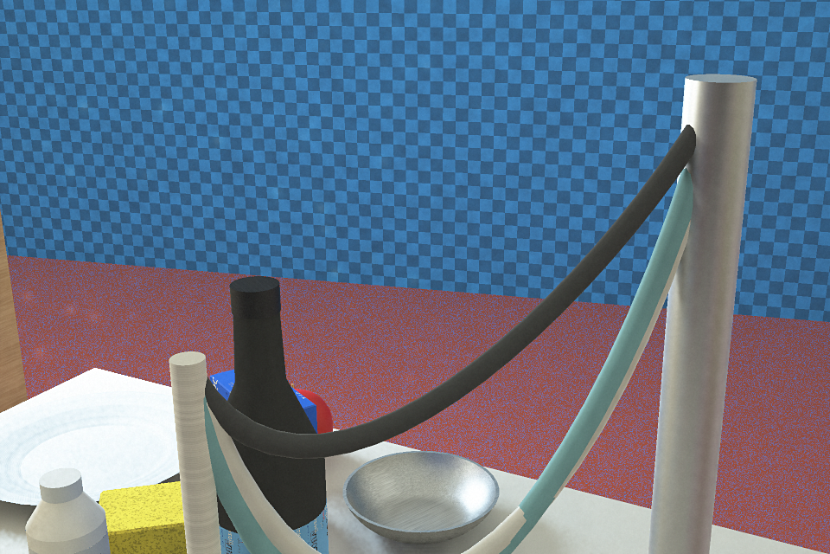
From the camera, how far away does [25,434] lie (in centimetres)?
103.8

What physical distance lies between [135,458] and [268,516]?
69.3 cm

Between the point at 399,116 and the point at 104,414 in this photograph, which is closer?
the point at 104,414

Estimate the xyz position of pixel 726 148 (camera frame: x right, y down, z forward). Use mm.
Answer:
(120, -49, 378)

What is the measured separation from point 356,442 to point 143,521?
1.734 ft

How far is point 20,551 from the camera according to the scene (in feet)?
2.804

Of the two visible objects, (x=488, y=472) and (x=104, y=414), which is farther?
(x=104, y=414)

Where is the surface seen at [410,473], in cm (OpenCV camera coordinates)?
(-0.5, 18.8, 94.2)

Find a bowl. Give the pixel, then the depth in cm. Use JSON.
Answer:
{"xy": [420, 496], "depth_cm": 92.9}

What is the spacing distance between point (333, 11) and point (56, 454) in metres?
3.112

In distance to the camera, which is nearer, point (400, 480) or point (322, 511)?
point (322, 511)

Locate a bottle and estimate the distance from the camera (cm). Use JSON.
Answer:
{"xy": [67, 518], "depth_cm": 72.8}

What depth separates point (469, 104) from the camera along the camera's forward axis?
12.611 ft

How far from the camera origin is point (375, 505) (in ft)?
2.977

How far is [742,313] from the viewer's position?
3.818m

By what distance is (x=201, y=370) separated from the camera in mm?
330

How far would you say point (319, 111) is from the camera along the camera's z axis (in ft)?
13.171

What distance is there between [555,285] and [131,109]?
195.0 cm

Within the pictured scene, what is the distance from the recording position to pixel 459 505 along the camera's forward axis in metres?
0.911
